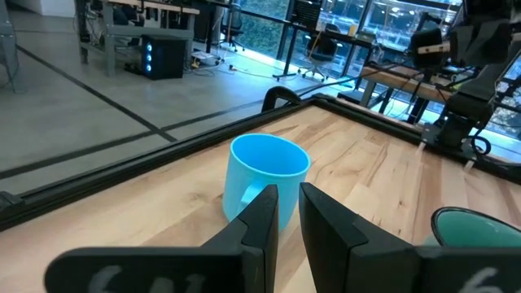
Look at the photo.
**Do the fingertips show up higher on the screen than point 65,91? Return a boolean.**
false

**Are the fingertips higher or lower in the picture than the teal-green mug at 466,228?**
higher

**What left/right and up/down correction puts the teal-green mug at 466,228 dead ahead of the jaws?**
right by 0.180m / down by 0.098m

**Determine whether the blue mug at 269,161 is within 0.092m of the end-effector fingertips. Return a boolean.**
false

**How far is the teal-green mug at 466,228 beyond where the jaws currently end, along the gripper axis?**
0.109m

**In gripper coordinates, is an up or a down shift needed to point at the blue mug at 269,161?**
down

